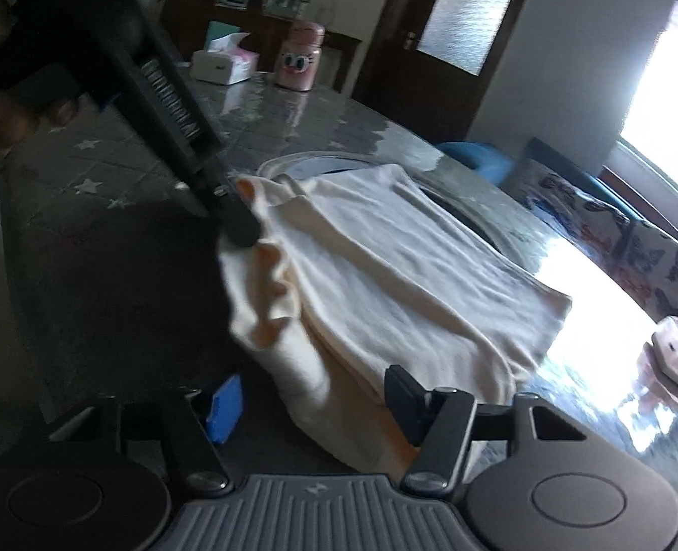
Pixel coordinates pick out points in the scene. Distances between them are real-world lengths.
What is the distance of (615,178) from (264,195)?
219.8 cm

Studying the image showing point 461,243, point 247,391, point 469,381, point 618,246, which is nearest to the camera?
point 247,391

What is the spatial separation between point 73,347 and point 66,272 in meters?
0.058

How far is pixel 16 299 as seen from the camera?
6.05 inches

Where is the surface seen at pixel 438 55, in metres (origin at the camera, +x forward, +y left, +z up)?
(2.213, -0.709, 1.531)

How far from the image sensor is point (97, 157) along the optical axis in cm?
28.7

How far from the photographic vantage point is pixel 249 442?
153 millimetres

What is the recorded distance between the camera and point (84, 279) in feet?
0.604

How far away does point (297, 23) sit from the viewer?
0.626 metres

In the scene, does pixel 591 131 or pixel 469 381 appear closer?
pixel 469 381

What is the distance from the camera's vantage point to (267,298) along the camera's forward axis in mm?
178

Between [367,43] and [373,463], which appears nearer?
[373,463]

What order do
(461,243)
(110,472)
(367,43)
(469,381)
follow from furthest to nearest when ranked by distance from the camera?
(367,43) → (461,243) → (469,381) → (110,472)

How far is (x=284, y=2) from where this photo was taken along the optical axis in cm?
215.3

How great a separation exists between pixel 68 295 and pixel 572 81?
7.241 ft

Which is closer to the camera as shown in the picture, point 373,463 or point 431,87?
point 373,463

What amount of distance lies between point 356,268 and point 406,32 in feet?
8.576

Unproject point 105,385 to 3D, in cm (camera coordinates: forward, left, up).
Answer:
(14.5, 10.9, -5.2)

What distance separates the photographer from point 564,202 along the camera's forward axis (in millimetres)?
1529

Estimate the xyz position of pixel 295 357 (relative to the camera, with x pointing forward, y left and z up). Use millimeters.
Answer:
(163, 19, -36)

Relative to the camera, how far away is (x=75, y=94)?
10.4cm

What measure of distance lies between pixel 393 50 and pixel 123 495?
2.793 meters

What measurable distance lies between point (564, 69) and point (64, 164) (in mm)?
2175
